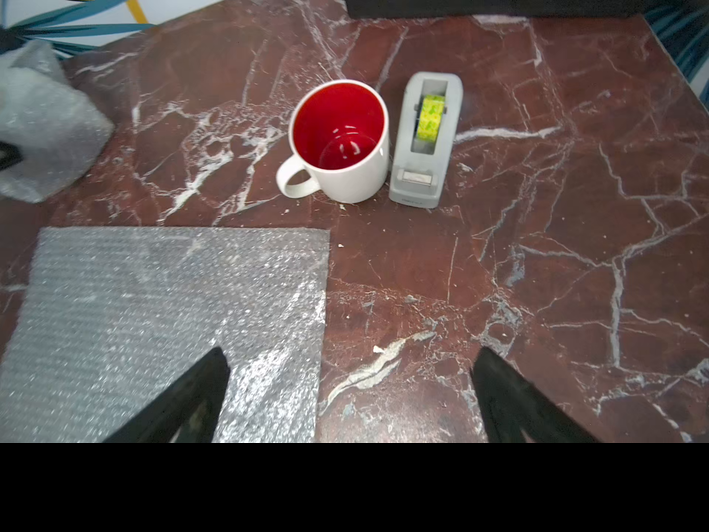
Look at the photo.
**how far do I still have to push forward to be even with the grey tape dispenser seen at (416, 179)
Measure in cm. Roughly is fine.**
16

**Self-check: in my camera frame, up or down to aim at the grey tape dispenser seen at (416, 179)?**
up

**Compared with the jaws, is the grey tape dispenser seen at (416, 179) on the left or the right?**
right

